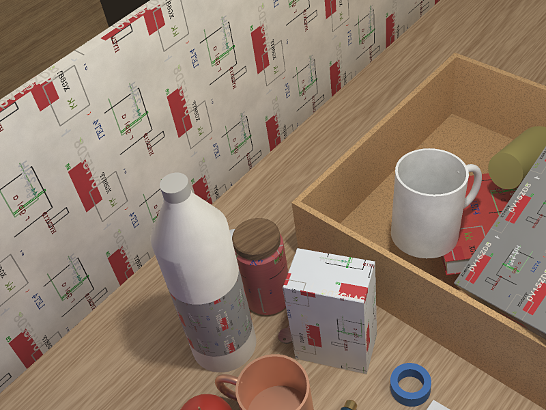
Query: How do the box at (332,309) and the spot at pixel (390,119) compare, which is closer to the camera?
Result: the box at (332,309)
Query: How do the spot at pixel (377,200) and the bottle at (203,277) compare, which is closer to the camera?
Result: the bottle at (203,277)
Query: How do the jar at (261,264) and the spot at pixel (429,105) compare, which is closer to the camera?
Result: the jar at (261,264)
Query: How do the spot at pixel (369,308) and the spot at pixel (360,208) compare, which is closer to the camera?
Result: the spot at pixel (369,308)
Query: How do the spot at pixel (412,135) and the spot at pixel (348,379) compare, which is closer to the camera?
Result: the spot at pixel (348,379)
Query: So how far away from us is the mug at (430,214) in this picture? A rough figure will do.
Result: approx. 88 cm
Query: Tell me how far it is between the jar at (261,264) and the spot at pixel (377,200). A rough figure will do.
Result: approx. 28 cm
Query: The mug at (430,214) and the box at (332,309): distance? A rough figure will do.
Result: approx. 17 cm
